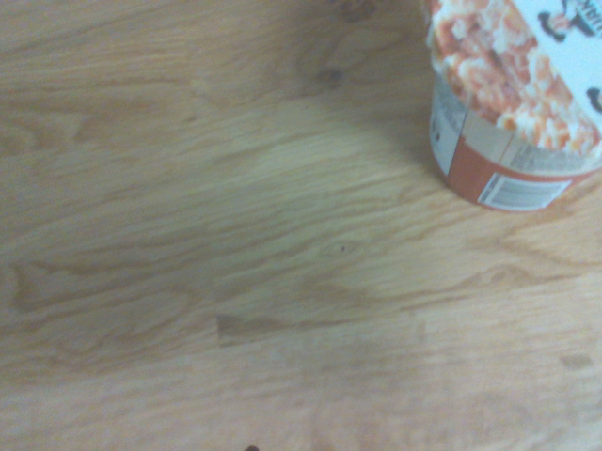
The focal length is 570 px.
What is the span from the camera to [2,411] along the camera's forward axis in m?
0.217

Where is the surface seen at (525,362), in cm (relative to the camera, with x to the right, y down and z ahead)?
(7.9, 5.1, 20.5)

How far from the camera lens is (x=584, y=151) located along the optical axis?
5.96 inches

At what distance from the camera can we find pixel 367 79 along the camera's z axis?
0.819ft

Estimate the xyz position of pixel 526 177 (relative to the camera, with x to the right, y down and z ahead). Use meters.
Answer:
(0.070, -0.013, 0.179)

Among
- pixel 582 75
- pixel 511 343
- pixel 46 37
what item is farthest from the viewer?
pixel 46 37

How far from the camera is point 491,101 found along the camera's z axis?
0.509 feet

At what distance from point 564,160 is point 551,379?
0.278 ft

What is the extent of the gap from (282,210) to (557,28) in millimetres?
118

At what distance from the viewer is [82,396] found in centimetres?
21.6

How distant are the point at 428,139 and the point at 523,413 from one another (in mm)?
110

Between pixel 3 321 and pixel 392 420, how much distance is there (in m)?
0.156

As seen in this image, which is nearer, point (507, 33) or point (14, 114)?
point (507, 33)

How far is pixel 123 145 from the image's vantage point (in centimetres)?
25.0

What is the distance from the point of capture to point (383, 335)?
0.698 ft

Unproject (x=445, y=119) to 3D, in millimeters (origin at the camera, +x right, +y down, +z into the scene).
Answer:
(47, -33, 188)

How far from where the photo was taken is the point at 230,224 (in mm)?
234

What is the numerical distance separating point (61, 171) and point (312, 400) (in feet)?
0.473

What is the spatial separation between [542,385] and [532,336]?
17 millimetres

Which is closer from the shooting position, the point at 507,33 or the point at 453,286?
the point at 507,33

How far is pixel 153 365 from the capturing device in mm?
218

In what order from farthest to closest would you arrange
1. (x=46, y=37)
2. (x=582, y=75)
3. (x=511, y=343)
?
(x=46, y=37), (x=511, y=343), (x=582, y=75)
